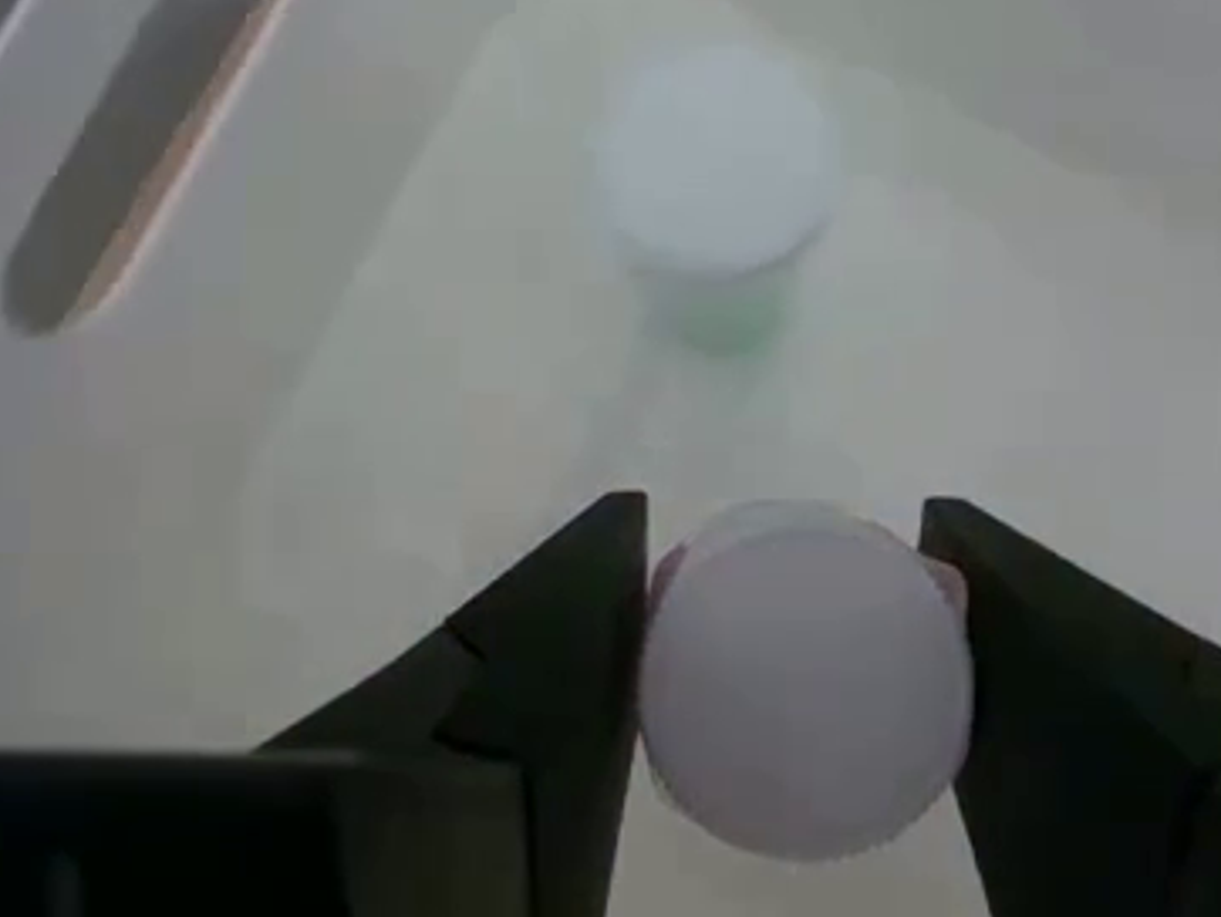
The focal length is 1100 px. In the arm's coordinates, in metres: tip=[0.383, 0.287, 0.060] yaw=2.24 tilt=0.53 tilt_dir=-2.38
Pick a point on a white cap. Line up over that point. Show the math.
White cap: pixel (804, 679)
Going straight down, the gripper lands at: (788, 551)
Offset right in the picture ≈ 0.000 m
Offset up in the picture ≈ -0.010 m
Picture right, in the arm's axes = (cos(yaw), sin(yaw)) = (cos(2.24), sin(2.24)) = (-0.620, 0.784)
Picture up, in the arm's axes = (-sin(yaw), cos(yaw)) = (-0.784, -0.620)
Move = offset right × picture right + offset up × picture up = 0.000 × (-0.620, 0.784) + (-0.010) × (-0.784, -0.620) = (0.008, 0.006) m
New position = tip + move = (0.383, 0.287) + (0.008, 0.006) = (0.391, 0.293) m
Length of the move = √(0.008² + 0.006²) = 0.010 m
Lined up to begin with (within 0.02 m)? 0.010 < 0.02, so yes
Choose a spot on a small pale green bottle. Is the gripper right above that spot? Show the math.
Small pale green bottle: pixel (720, 170)
Going straight down, the gripper lands at: (788, 551)
Offset right in the picture ≈ -0.007 m
Offset up in the picture ≈ 0.038 m
Picture right, in the arm's axes = (cos(yaw), sin(yaw)) = (cos(2.24), sin(2.24)) = (-0.620, 0.784)
Picture up, in the arm's axes = (-sin(yaw), cos(yaw)) = (-0.784, -0.620)
Move = offset right × picture right + offset up × picture up = -0.007 × (-0.620, 0.784) + 0.038 × (-0.784, -0.620) = (-0.025, -0.029) m
New position = tip + move = (0.383, 0.287) + (-0.025, -0.029) = (0.358, 0.258) m
Length of the move = √((-0.025)² + (-0.029)²) = 0.038 m
Lined up (within 0.02 m)? 0.038 ≥ 0.02, so no
